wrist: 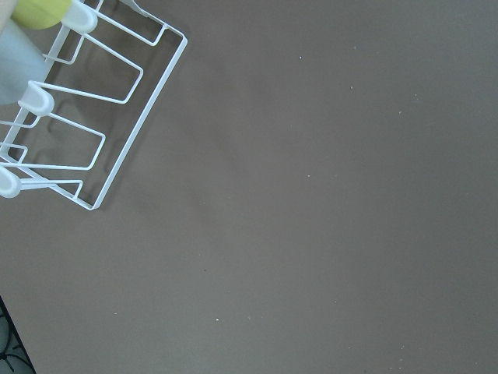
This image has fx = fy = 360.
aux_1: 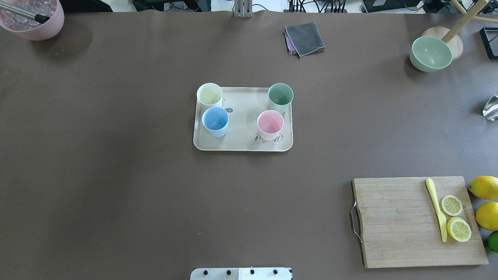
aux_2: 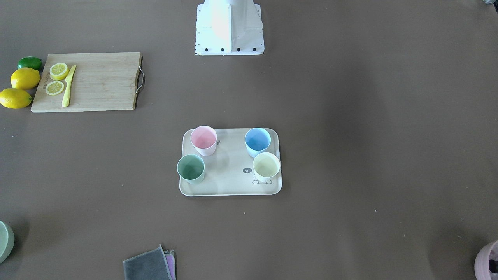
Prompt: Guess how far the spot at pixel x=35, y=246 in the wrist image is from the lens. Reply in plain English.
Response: The spot at pixel x=35, y=246 in the wrist image is at a depth of 44.2 cm.

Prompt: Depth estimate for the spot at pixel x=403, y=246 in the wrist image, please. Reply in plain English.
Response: The image puts the spot at pixel x=403, y=246 in the wrist image at a depth of 41.3 cm.

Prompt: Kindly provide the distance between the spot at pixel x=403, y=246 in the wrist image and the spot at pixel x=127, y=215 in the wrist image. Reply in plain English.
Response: The spot at pixel x=127, y=215 in the wrist image lies at a distance from the spot at pixel x=403, y=246 in the wrist image of about 32.3 cm.

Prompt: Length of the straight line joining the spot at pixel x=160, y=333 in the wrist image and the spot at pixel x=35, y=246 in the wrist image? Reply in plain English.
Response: The distance of the spot at pixel x=160, y=333 in the wrist image from the spot at pixel x=35, y=246 in the wrist image is about 18.6 cm.

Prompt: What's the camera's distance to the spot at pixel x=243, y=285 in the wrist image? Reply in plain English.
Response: The spot at pixel x=243, y=285 in the wrist image is at a depth of 42.9 cm.

